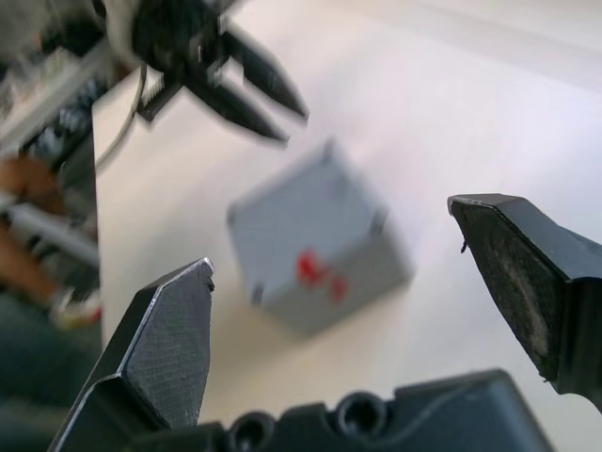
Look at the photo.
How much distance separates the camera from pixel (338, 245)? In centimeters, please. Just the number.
17.0
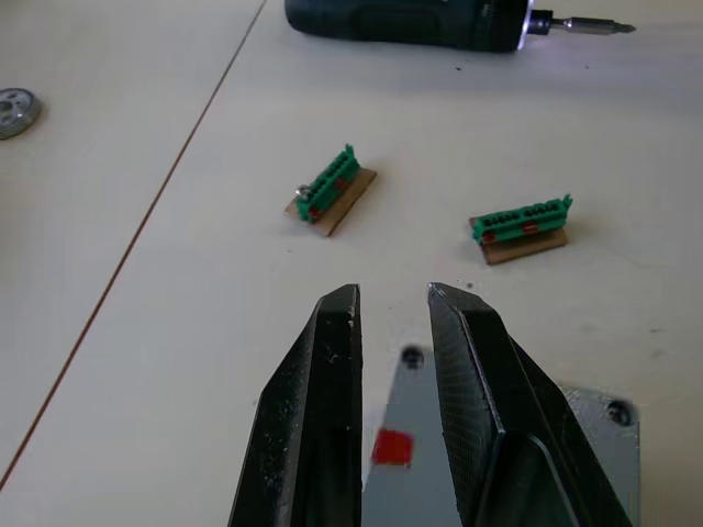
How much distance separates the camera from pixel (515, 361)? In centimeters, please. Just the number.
6.9
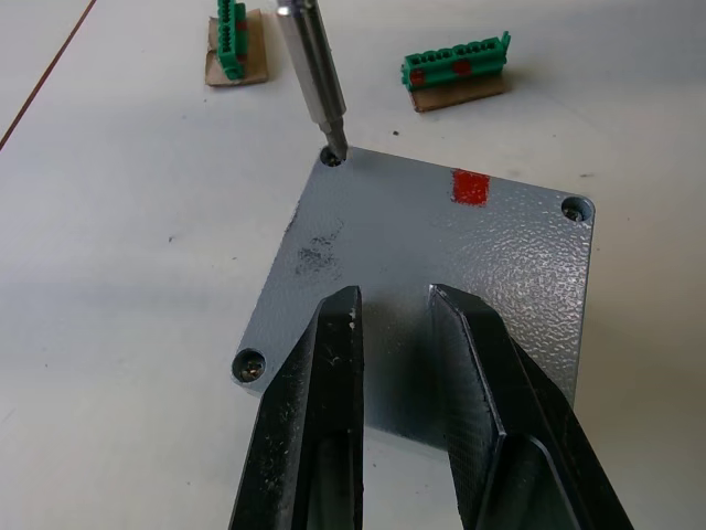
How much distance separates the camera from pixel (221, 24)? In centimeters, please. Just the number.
21.0
